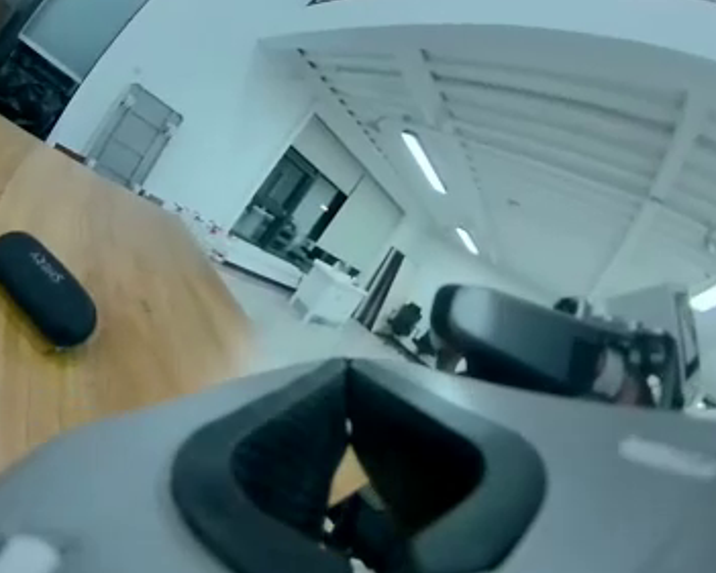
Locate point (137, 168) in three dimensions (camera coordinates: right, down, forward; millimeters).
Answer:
(-2110, -1035, 2385)

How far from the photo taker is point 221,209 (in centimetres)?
324.0

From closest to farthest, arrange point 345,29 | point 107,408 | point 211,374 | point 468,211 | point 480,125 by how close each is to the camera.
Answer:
point 107,408, point 211,374, point 345,29, point 480,125, point 468,211

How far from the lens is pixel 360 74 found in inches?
101.06

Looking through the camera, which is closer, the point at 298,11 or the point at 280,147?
the point at 298,11

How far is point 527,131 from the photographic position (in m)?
1.960

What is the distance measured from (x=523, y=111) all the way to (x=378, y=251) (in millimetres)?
3829

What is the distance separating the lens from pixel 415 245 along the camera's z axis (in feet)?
18.359

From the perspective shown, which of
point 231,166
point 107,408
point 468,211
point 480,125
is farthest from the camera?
point 468,211

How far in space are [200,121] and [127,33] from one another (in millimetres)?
1111

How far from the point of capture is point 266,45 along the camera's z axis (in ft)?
8.165

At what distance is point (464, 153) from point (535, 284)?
276.4 centimetres

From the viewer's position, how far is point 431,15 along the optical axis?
1.346 meters

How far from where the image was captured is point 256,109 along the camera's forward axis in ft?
9.348

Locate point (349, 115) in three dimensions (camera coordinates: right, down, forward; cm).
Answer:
(-8.7, -217.4, 353.4)

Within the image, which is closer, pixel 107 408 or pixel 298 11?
pixel 107 408

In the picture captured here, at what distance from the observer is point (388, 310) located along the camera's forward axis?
5.547 metres

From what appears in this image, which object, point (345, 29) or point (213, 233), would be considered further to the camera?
point (213, 233)

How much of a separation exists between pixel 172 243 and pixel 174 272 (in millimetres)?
158

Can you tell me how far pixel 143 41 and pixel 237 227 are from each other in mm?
2467

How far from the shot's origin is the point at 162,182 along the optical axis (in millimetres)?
2665

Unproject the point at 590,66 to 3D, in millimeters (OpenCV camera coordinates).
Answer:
(1121, -951, 1015)

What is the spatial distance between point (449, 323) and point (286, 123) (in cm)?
366.9
